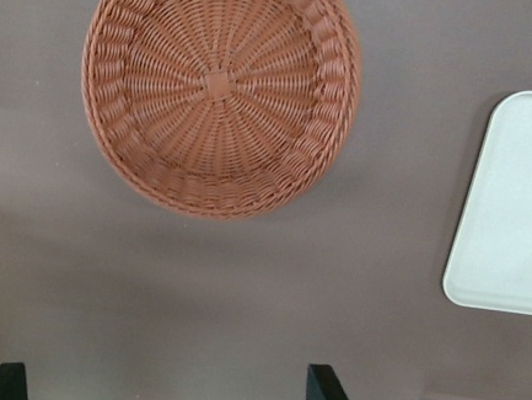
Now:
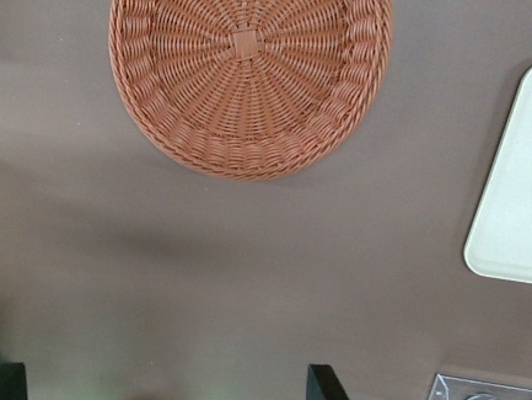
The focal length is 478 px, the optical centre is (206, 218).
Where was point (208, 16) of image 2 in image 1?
[180, 59]
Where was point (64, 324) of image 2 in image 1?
[49, 360]
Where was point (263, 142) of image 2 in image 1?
[239, 180]
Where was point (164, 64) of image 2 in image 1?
[138, 106]
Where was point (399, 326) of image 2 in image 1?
[382, 356]
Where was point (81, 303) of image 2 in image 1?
[65, 339]
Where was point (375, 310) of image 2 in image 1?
[357, 341]
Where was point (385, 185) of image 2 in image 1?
[362, 218]
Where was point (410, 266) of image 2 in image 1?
[391, 297]
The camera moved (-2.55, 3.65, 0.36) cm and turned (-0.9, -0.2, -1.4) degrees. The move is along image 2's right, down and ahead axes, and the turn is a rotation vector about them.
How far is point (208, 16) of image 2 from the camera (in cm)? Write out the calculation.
Match in image 1: (180, 59)
Lens distortion: small
Corrected for the turn = (180, 59) rotated by (0.9, 0.2, 1.4) degrees = (186, 50)
Parallax in y = 50 - 16 = 34 px
Pixels from centre = 50 - 218 = -168 px
Depth = (focal length * move down - pixels from centre * move ahead) / parallax = (478 * 3.65 - (-168) * 0.36) / 34 = (1744.7 - (-60.48)) / 34 = 1805.18 / 34 = 53.1 cm
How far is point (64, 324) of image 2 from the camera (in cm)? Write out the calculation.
Match in image 1: (49, 360)
Lens distortion: small
Corrected for the turn = (49, 360) rotated by (0.9, 0.2, 1.4) degrees = (48, 348)
Parallax in y = 348 - 324 = 24 px
Pixels from centre = 348 - 218 = 130 px
Depth = (focal length * move down - pixels from centre * move ahead) / parallax = (478 * 3.65 - 130 * 0.36) / 24 = (1744.7 - 46.8) / 24 = 1697.9 / 24 = 70.7 cm
